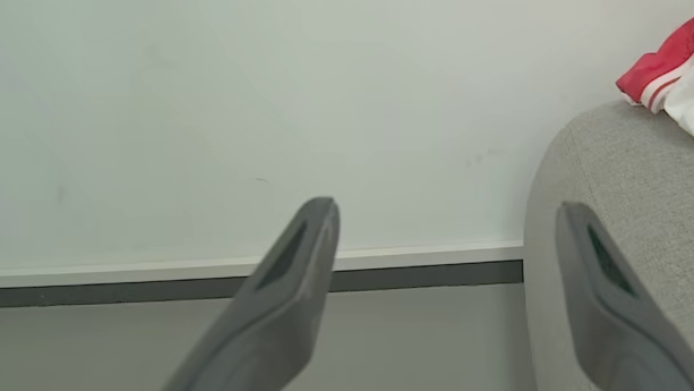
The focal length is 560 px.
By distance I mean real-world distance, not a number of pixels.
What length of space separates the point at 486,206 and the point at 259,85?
32.2cm

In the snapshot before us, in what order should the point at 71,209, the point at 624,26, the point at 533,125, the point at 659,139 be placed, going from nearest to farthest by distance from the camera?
the point at 659,139
the point at 624,26
the point at 533,125
the point at 71,209

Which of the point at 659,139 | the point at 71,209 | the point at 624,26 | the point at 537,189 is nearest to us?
the point at 659,139

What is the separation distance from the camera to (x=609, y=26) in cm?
56.0

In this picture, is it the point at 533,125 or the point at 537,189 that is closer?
the point at 537,189

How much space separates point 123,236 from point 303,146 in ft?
1.030

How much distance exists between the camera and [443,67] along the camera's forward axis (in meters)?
0.624

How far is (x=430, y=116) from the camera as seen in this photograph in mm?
661

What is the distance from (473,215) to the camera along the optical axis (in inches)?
28.60

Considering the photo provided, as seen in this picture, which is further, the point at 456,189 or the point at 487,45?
the point at 456,189

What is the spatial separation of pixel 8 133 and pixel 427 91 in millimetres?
545

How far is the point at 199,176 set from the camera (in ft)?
2.519

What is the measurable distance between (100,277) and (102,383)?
6.62 inches

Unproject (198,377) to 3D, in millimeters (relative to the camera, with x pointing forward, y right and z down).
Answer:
(74, -19, 23)

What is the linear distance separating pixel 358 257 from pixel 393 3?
0.355 metres

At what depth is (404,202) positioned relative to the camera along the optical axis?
73.6cm

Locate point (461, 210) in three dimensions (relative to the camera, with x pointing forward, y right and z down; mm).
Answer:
(726, 148, 19)

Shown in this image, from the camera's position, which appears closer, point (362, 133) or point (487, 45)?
point (487, 45)

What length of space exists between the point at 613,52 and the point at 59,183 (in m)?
0.734

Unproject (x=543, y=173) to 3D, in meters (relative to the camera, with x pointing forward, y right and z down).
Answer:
(0.479, 0.175, -0.020)

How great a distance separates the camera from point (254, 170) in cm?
74.9

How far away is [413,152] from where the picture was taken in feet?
2.267

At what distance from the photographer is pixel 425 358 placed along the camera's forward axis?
0.701 m
